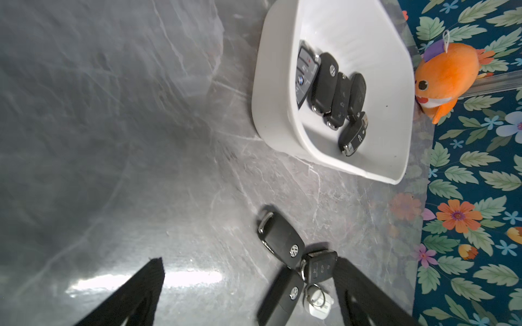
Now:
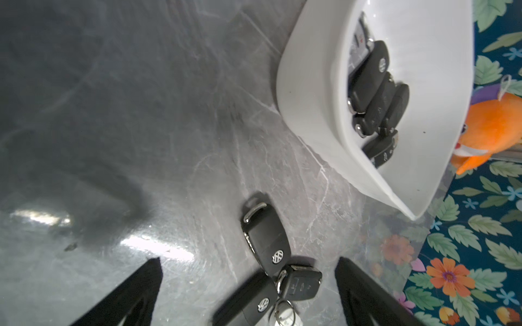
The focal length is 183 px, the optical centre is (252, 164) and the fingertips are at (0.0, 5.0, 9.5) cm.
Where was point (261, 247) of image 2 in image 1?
[278, 247]
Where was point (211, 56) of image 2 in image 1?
[200, 121]
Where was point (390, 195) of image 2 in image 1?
[364, 175]
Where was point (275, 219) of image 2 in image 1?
[283, 221]
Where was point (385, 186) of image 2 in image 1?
[357, 170]
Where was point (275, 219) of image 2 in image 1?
[282, 221]
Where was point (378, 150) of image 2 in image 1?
[352, 135]
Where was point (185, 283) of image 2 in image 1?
[228, 295]
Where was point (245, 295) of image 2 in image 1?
[277, 290]
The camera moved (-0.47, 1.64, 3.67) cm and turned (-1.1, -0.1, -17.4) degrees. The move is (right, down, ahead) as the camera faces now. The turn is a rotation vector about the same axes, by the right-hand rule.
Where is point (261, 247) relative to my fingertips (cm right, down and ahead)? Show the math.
Match in image 1: (278, 247)
Lens distortion: small
Without the rotation = (278, 247) rotated by (1.1, 0.1, 17.4) degrees = (253, 247)
Parallax in x = 253 − 261 = -8 px, too small to triangulate
Estimated depth ≈ 15.4 cm
Right of the camera ≈ 0.8 cm
Down from the camera ≈ 6.6 cm
From the fingertips = (right, down, depth) − fingertips = (0.8, 6.6, 15.4) − (0.0, 5.0, 9.5) = (0.8, 1.6, 5.9) cm
Between the fingers? no
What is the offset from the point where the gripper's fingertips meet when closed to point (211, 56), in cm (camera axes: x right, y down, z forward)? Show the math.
Match in image 1: (200, 121)
Lens distortion: small
Without the rotation = (200, 121) rotated by (1.1, 0.1, 17.4) degrees = (216, 104)
Parallax in y = 104 − 56 = 48 px
Pixels from centre = 104 − 164 = -60 px
Depth = (focal length × move down − pixels from centre × move ahead) ÷ parallax = (183 × 1.64 − (-60) × 3.67) ÷ 48 = (300.12 − (-220.2)) ÷ 48 = 520.32 ÷ 48 = 10.8 cm
Right of the camera ≈ -2.5 cm
Down from the camera ≈ -6.0 cm
From the fingertips = (right, down, depth) − fingertips = (-2.5, -6.0, 10.8) − (0.0, 5.0, 9.5) = (-2.5, -11.0, 1.3) cm
Between the fingers? no
